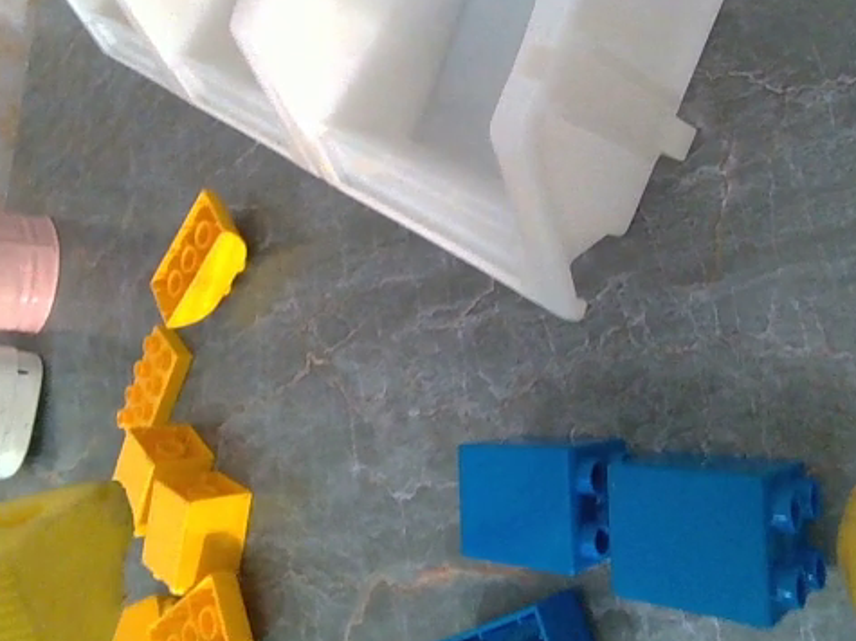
If the image is revealed gradually from the bottom up, which of the yellow brick @ 155,451 or the yellow lego @ 202,261 appears first?
the yellow brick

Swinging the camera right or left: which one points it more away from the yellow brick @ 155,451?
right

For someone facing the lens head-on, which arm, right or left, could reach the yellow brick @ 155,451 without crossing their body?
right

